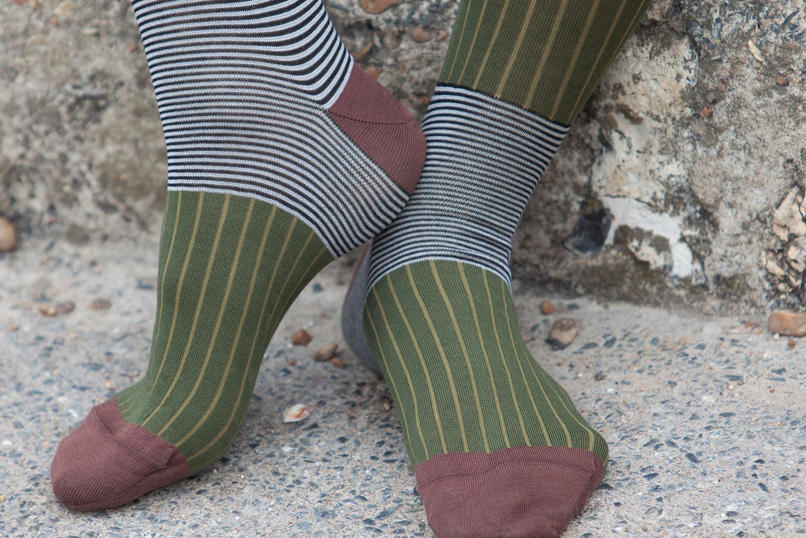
Prompt: From this vantage point, how far off is the brown toe cap near <505, 497>, in inches? Number only.
Response: 31.1

Prompt: How far from the camera would you say the olive green sock near <532, 70> is, in inches? Number only.
Response: 34.9

Prompt: What's the camera depth reading for point <662, 302>, in inches? Number only.
Response: 38.1

